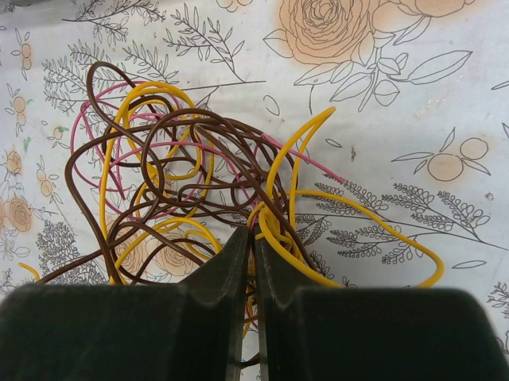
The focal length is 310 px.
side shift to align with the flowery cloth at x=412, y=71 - 6.0 centimeters right
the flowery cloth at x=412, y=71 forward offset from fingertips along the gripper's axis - 2.8 centimeters
